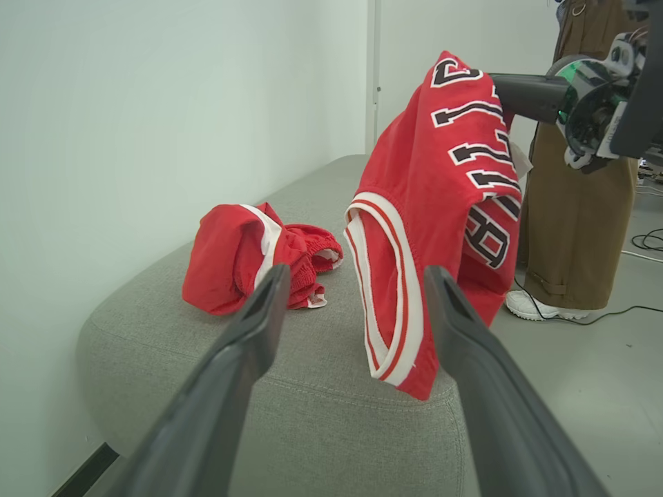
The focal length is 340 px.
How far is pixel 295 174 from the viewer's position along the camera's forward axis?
104.0cm

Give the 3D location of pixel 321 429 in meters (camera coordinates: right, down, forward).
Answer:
(-0.010, 0.188, 0.351)

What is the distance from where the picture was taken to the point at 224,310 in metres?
0.39

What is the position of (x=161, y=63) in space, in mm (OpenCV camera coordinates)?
(-277, -301, 545)

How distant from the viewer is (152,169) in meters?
0.58

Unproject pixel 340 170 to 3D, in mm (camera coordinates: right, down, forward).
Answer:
(29, -236, 1013)

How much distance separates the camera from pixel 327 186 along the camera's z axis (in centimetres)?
86.1

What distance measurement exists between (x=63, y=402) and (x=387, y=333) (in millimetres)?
538

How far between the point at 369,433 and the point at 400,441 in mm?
32

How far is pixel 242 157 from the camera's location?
79.8 centimetres

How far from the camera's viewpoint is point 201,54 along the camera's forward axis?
616 millimetres

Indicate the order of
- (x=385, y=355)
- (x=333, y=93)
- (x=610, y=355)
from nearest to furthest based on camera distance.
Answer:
(x=385, y=355)
(x=610, y=355)
(x=333, y=93)

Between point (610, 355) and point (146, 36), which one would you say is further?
point (610, 355)

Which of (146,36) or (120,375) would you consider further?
(146,36)

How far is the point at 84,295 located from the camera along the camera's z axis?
0.51 meters

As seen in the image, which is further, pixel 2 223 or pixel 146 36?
pixel 146 36

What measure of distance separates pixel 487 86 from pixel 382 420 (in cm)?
31.2

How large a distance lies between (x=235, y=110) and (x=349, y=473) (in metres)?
0.71

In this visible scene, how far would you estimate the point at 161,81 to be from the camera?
55.5 centimetres

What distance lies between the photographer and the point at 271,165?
0.91 m

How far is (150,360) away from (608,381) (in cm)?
93.6

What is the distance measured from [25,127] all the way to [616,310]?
1.40 m

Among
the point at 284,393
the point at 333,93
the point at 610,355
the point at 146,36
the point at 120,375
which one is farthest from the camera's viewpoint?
the point at 333,93
